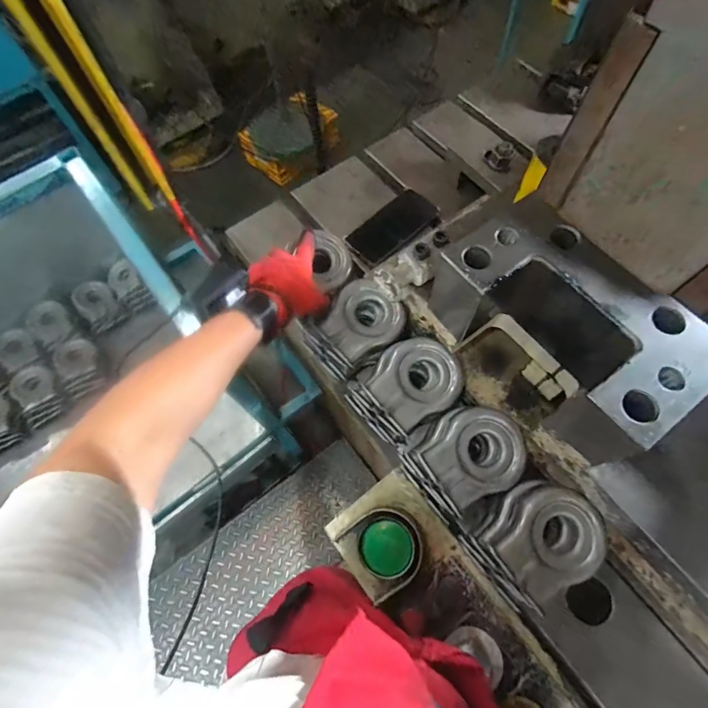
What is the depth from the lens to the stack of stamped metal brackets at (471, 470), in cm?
49.9
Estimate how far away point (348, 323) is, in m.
0.536
